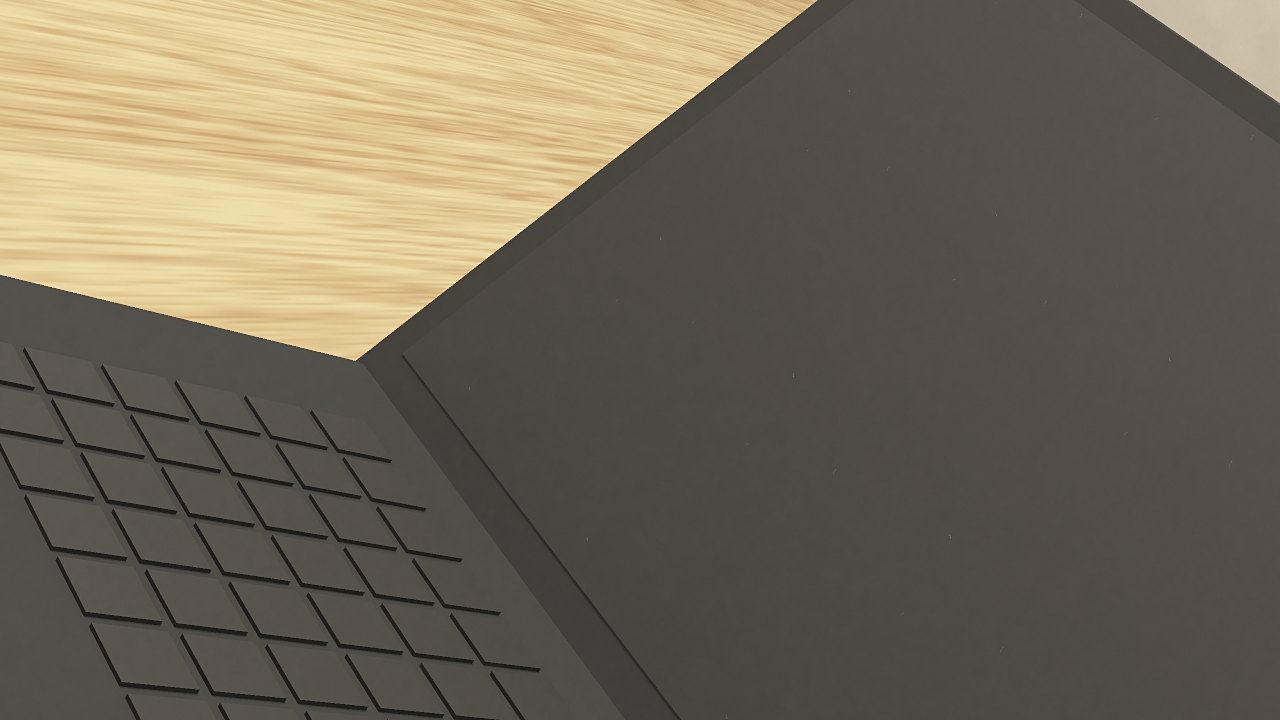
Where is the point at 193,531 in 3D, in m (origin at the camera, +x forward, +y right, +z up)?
(0.424, -0.090, -0.035)

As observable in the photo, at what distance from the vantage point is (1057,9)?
0.524m

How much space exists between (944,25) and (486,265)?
5.23 inches

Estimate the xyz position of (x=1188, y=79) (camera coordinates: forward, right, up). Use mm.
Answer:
(497, 129, 66)

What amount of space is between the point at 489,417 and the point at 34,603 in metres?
0.166

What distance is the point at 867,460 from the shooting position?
469mm

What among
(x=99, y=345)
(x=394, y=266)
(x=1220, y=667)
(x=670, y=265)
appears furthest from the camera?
(x=394, y=266)

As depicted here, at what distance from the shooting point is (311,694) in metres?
0.394

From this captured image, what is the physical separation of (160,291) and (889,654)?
0.222m

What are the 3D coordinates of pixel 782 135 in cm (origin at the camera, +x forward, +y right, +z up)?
(53.6, 3.6, 5.7)

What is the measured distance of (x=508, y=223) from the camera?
0.768 meters

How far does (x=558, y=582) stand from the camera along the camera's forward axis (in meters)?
0.483

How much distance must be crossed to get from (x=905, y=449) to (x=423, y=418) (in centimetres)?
12.9

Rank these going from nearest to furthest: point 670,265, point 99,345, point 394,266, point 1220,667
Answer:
point 1220,667
point 99,345
point 670,265
point 394,266

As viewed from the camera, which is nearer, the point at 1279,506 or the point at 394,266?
the point at 1279,506

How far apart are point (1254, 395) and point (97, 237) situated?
0.297 meters

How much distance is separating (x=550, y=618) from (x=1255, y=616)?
15.5 cm

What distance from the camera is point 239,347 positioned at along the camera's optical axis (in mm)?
513

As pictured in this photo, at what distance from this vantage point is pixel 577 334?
0.524 m

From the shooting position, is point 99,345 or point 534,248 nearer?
point 99,345

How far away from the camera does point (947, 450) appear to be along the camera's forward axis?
0.463 meters

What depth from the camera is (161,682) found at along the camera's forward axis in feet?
1.214

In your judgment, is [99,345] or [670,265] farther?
[670,265]
